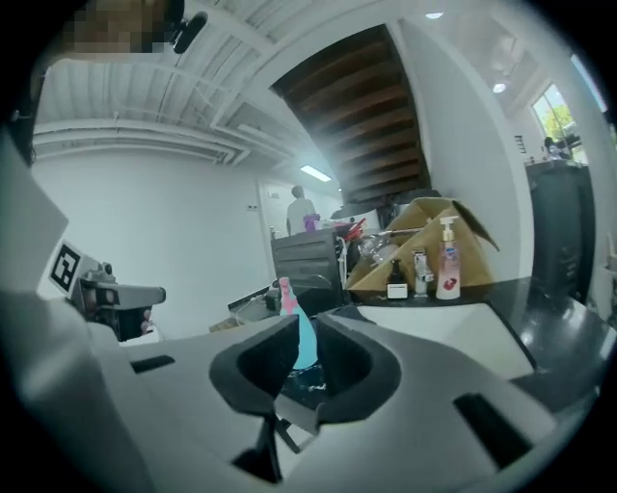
Which lies at a shorter distance from the camera: the spot at pixel [346, 215] or the spot at pixel [356, 157]? Tell me briefly.
The spot at pixel [346, 215] is closer to the camera.

Which lies at a shorter distance from the camera: the spot at pixel [255, 250] or the spot at pixel [303, 297]? Tell me briefly.
The spot at pixel [303, 297] is closer to the camera.

Which lies at a shorter distance from the camera: the spot at pixel [254, 199] or the spot at pixel [404, 285]? Tell me briefly.
The spot at pixel [404, 285] is closer to the camera.

Find the depth of the spot at pixel [308, 115]. Roughly is fine. Tell me briefly.
Around 1.3 meters.

How far does the spot at pixel [254, 199] sit from the spot at pixel [404, 285]? Roughly is fine. Tell me briefly.
~2.3 meters

